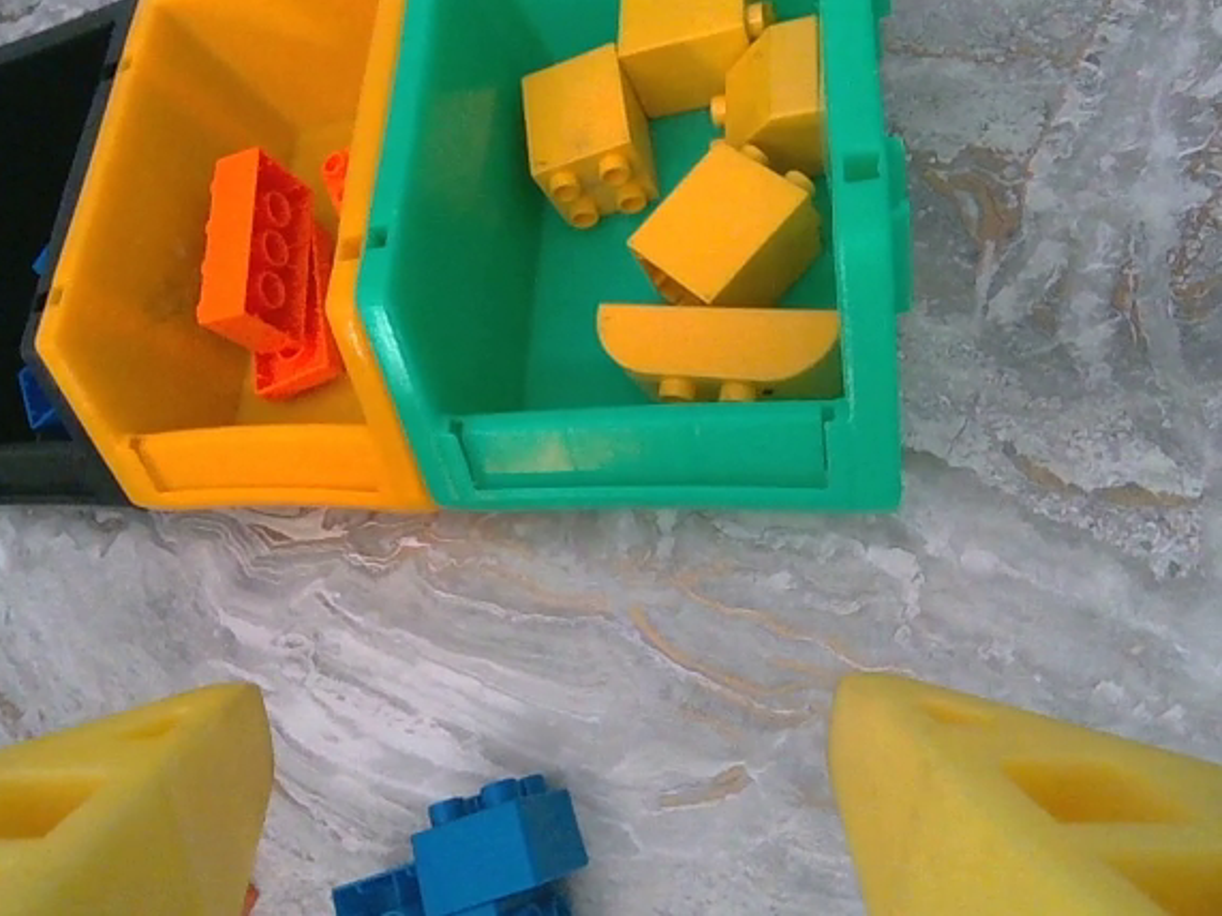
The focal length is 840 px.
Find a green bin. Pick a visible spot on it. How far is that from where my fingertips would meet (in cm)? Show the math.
Where the fingertips would meet: at (549, 719), depth ~ 9.3 cm
Green bin: at (482, 289), depth ~ 24.1 cm
Ahead = object depth - fingertip depth = 24.1 - 9.3 = 14.8 cm
Right of the fingertips ~ -1.8 cm
Down from the fingertips ~ -6.8 cm
Total distance = sqrt(ahead**2 + right**2 + down**2) = sqrt(14.8**2 + (-1.8)**2 + (-6.8)**2) = 16.4 cm
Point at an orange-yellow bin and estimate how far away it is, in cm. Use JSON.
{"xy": [268, 48], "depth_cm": 30.4}
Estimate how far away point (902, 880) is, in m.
0.077
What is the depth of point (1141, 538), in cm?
18.7
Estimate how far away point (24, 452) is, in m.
0.301
